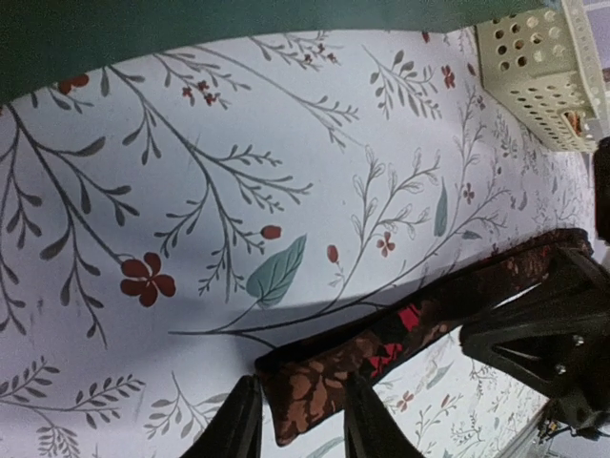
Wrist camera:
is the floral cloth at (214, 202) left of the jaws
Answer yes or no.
yes
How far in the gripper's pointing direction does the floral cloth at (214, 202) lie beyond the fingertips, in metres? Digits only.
0.041
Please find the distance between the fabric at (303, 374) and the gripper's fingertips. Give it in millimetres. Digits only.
17
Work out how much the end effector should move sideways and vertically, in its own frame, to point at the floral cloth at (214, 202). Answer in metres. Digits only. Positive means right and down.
-0.031, -0.046
